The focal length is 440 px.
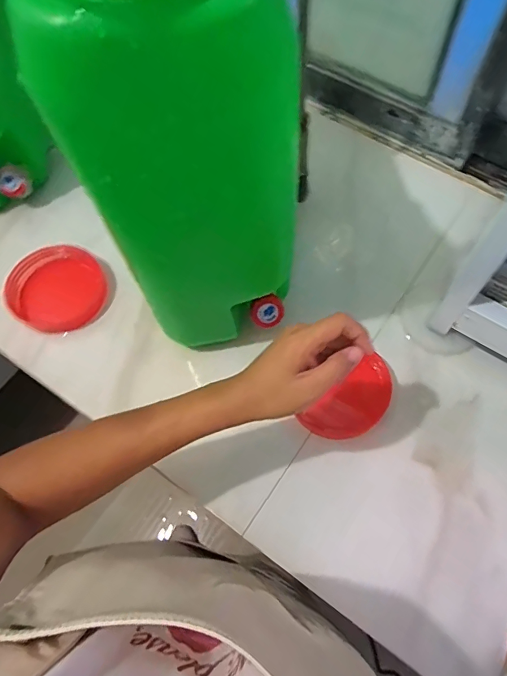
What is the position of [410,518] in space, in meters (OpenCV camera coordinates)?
(0.174, 0.201, 0.467)

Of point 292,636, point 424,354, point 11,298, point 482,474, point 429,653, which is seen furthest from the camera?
point 11,298

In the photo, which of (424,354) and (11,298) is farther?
(11,298)

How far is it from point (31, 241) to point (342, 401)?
50.1 cm

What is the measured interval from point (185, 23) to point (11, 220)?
1.770 ft

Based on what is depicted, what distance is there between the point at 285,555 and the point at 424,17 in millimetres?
675

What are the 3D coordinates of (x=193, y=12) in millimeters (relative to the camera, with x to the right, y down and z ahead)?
(-28, -157, 220)

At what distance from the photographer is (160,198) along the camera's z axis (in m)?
0.321

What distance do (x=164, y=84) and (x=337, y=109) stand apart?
566mm

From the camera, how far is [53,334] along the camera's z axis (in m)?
0.585

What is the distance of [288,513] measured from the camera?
0.484 meters

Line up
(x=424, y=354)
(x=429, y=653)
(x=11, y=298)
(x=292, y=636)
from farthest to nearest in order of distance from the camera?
(x=11, y=298)
(x=424, y=354)
(x=429, y=653)
(x=292, y=636)

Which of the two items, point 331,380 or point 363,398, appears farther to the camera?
point 363,398

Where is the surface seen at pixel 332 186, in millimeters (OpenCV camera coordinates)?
(120, -225, 656)

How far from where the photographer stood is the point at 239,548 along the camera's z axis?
0.629 meters

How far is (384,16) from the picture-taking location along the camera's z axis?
573 mm

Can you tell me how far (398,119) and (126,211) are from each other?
53.0 centimetres

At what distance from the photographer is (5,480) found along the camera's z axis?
339 mm

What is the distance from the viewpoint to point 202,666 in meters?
0.256

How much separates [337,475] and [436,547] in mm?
125

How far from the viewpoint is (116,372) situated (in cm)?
56.1

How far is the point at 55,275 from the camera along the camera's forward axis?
0.608 metres

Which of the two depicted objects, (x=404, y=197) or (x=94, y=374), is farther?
(x=404, y=197)
